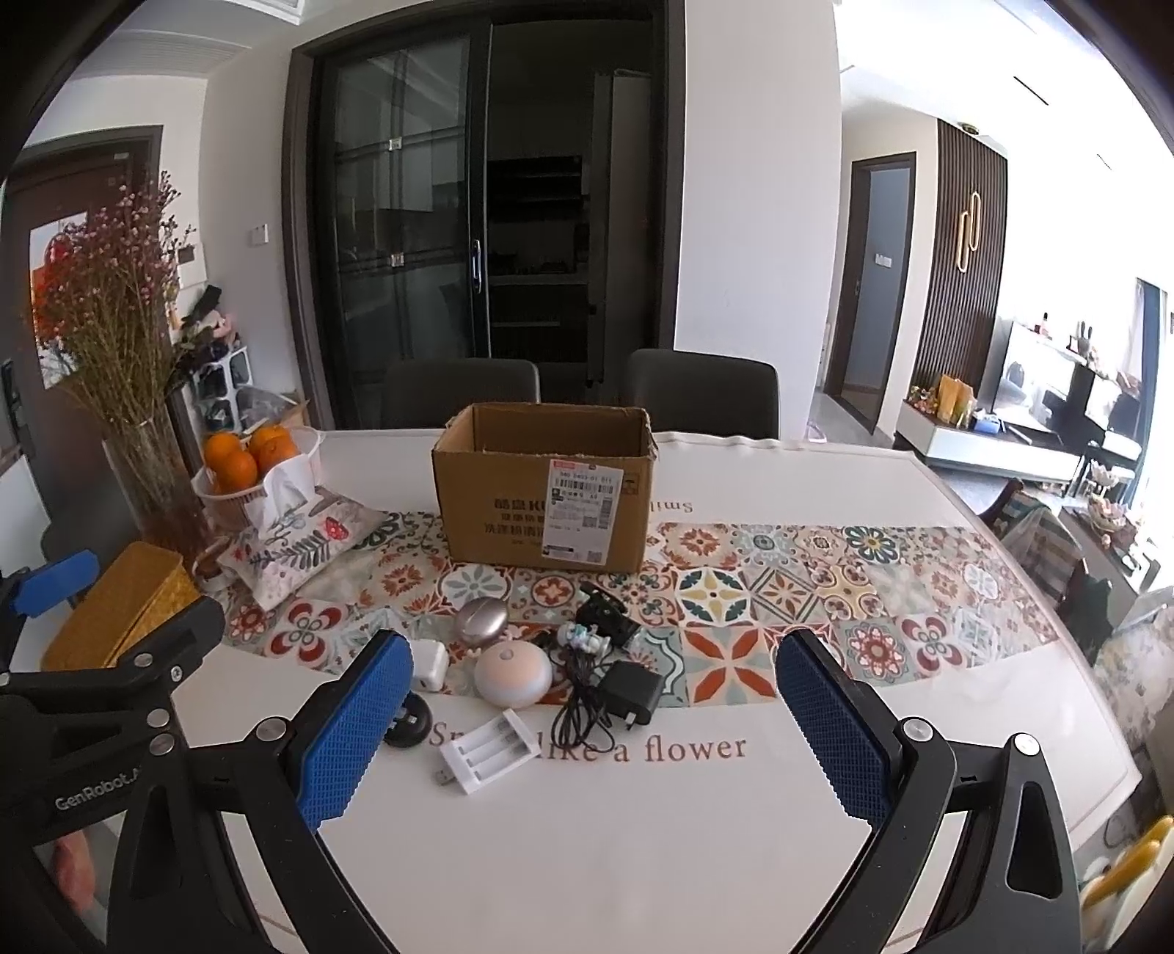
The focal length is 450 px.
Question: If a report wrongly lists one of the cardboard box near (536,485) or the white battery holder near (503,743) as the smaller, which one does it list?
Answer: The cardboard box.

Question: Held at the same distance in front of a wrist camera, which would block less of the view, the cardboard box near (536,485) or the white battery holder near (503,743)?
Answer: The white battery holder.

